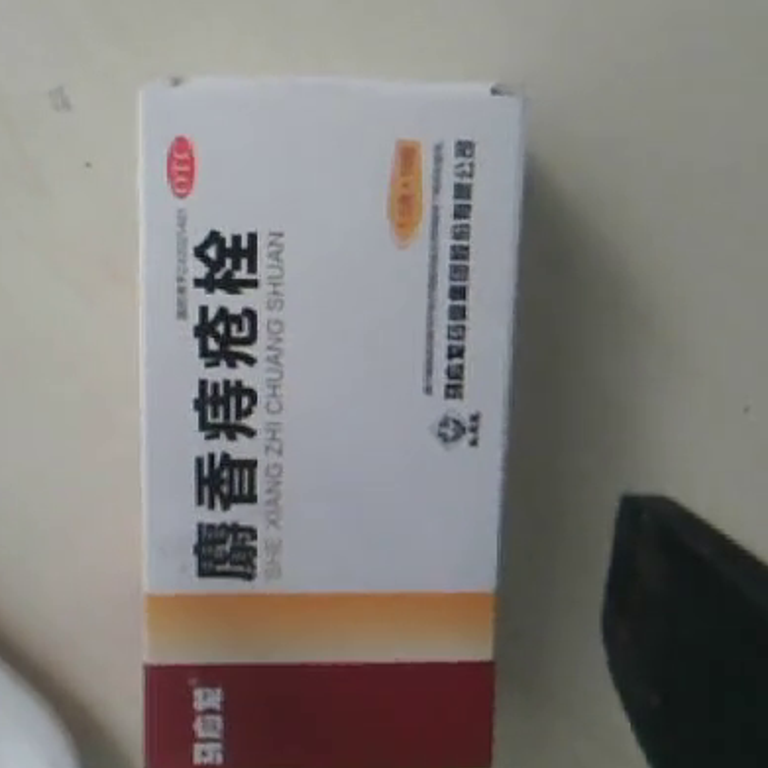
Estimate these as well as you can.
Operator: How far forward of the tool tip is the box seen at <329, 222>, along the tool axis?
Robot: 1.6 in
